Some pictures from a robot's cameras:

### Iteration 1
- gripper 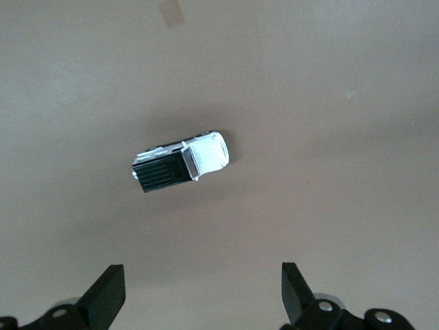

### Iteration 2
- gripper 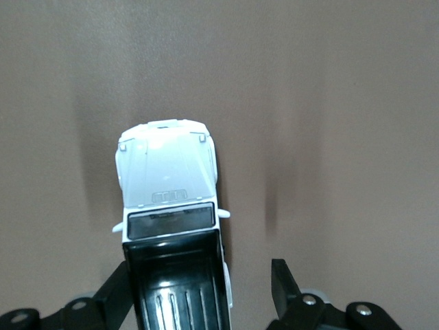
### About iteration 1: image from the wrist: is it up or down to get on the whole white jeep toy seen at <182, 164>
up

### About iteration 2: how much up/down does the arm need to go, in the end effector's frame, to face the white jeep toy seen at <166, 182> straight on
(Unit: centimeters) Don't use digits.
up: six centimetres

